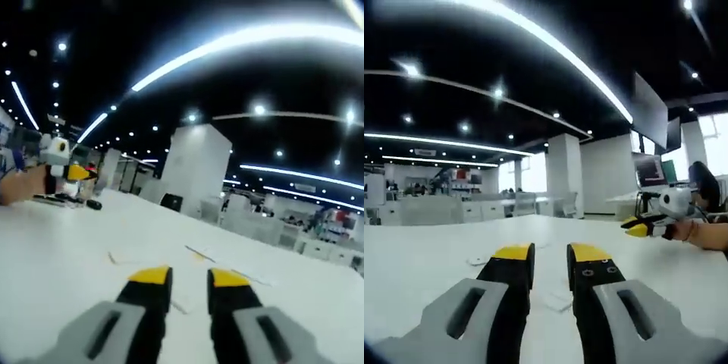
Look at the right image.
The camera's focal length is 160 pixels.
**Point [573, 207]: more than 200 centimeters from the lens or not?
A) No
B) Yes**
B)

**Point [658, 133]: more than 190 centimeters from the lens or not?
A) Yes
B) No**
B)

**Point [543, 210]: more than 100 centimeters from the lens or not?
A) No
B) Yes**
B)

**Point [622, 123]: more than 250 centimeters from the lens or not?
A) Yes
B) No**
A)

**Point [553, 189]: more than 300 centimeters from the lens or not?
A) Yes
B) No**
A)

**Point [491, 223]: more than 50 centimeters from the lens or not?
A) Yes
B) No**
A)

